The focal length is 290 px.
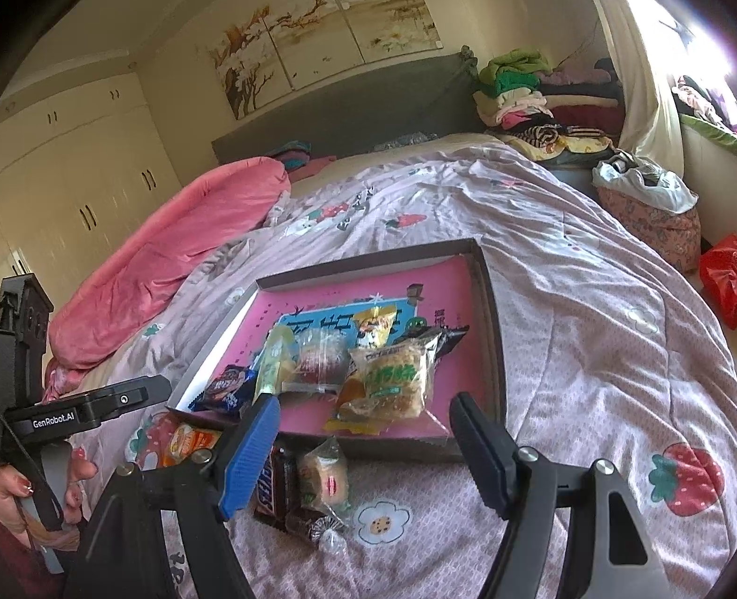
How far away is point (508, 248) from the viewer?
32.1 cm

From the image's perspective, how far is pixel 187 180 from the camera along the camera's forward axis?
2.354 metres

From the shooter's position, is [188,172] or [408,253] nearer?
[408,253]

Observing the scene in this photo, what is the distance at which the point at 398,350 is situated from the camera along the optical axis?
0.170 meters

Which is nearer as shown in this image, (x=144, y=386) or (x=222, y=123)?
(x=144, y=386)

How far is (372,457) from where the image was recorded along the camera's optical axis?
0.548ft

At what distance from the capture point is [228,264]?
573 millimetres

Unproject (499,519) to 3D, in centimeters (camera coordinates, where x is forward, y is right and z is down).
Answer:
(11.3, 7.4, 12.0)

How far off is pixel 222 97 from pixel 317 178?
160.2cm

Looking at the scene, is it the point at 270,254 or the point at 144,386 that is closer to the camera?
the point at 144,386

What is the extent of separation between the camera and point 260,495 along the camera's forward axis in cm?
15.7

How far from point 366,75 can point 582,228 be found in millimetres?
2008

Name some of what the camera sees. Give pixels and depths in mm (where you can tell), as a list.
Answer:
- green label (396,377): 158 mm
- brown chocolate bar wrapper (276,481): 155 mm
- small clear-wrapped round pastry (323,476)

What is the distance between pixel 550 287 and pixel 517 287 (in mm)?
36

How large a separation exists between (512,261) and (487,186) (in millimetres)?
321

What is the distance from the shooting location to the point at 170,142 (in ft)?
7.019

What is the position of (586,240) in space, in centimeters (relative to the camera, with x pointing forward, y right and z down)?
(27.0, 26.2, -7.7)

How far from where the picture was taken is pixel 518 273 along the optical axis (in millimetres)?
272
